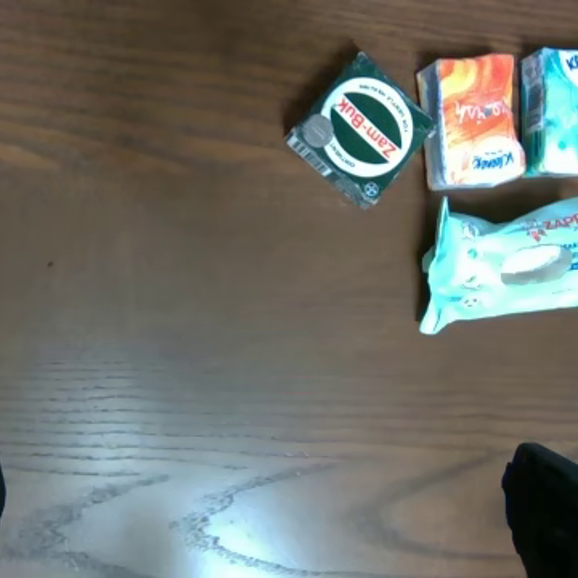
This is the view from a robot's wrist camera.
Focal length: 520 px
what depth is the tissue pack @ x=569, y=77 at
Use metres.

0.308m.

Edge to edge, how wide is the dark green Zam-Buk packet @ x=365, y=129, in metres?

0.061m.

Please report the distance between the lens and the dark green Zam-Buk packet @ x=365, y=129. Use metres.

0.297m.

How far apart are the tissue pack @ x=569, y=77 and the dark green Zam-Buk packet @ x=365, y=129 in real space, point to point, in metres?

0.130m.

